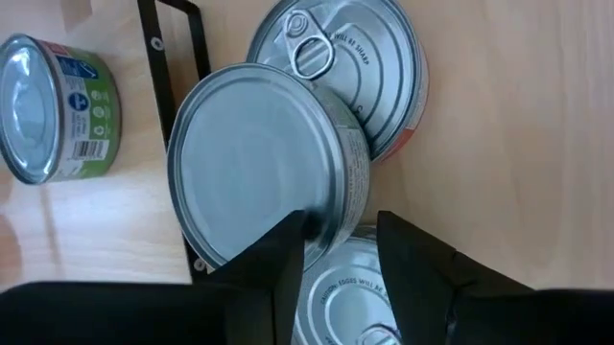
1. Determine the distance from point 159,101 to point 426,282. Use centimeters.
It comes to 16.4 centimeters.
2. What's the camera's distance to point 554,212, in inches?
4.9 inches or so.
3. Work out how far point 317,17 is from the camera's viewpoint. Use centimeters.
Point 317,17 sits about 13.5 centimeters away.
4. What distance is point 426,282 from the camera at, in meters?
0.068 meters from the camera.
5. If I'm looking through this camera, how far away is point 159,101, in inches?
About 6.8 inches from the camera.
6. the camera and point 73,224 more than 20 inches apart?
No
